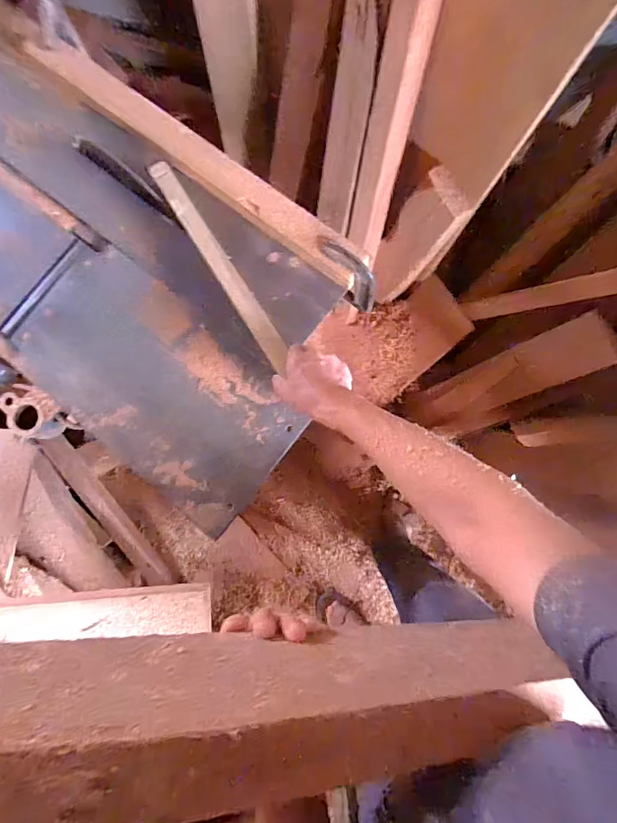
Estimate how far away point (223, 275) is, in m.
0.624
